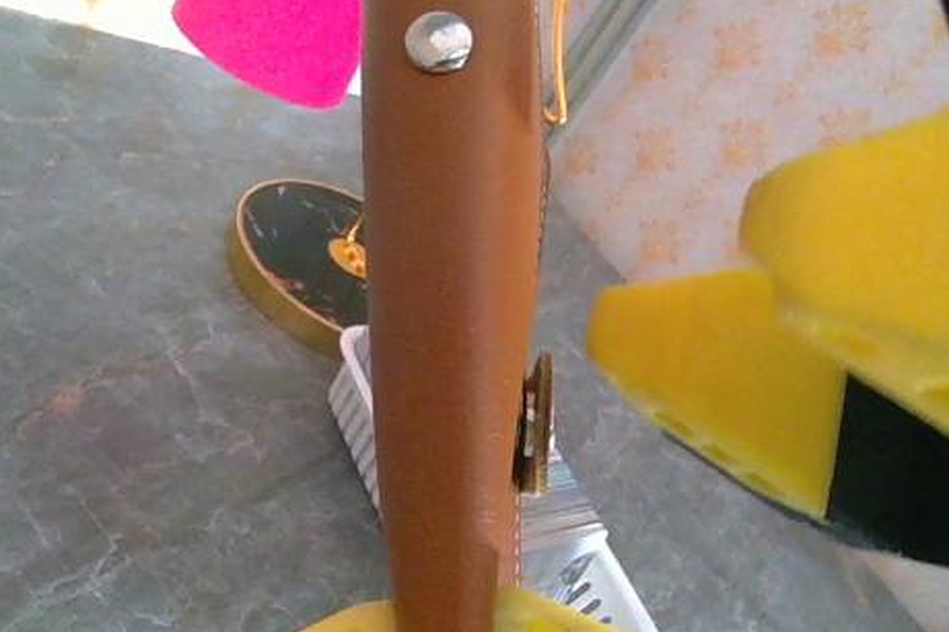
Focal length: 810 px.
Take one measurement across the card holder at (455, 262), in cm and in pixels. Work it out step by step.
Real span ≈ 1.7 cm
Edge pixels: (368, 333), (531, 331)
Apparent span = sqrt((531 - 368)^2 + (333 - 331)^2) = 163 px
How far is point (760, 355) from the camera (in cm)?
16.6
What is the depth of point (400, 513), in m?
0.074
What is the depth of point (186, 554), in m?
0.331
